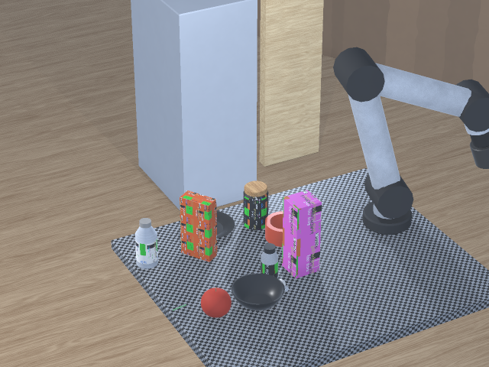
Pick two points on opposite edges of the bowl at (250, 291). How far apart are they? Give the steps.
Actual span ≈ 12.9 cm
Endpoints: (231, 291), (283, 291)
Span in the image = 283 - 231 = 52 px
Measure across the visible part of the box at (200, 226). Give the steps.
Actual span ≈ 9.6 cm
Endpoints: (180, 226), (216, 226)
Span in the image = 216 - 180 = 36 px
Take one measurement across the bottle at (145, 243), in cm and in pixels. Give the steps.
Actual span ≈ 5.5 cm
Endpoints: (135, 243), (156, 243)
Span in the image = 156 - 135 = 21 px
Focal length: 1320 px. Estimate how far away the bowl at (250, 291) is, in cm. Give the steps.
Depth = focal length * actual span / span in the image = 1320 * 12.9 / 52 = 327.5 cm
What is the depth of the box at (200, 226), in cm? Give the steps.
Depth = focal length * actual span / span in the image = 1320 * 9.6 / 36 = 352.0 cm
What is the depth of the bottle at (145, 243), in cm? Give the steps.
Depth = focal length * actual span / span in the image = 1320 * 5.5 / 21 = 345.7 cm
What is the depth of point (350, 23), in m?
6.034
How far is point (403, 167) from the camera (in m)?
5.317
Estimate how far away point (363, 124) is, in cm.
338.7
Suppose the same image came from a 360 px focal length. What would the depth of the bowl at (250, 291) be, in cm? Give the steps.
Depth = focal length * actual span / span in the image = 360 * 12.9 / 52 = 89.3 cm
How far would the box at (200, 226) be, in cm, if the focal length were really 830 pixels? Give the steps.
Depth = focal length * actual span / span in the image = 830 * 9.6 / 36 = 221.3 cm
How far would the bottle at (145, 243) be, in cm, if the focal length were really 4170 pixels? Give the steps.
Depth = focal length * actual span / span in the image = 4170 * 5.5 / 21 = 1092.1 cm
